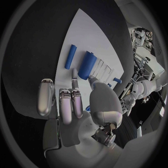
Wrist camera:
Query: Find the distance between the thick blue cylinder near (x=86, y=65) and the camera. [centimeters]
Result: approx. 11.2 centimeters
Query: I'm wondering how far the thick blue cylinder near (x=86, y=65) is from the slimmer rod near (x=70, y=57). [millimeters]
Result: approx. 43 millimeters
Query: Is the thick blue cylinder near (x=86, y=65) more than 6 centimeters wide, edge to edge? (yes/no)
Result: no
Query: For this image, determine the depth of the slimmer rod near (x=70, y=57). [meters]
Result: approx. 0.101 meters
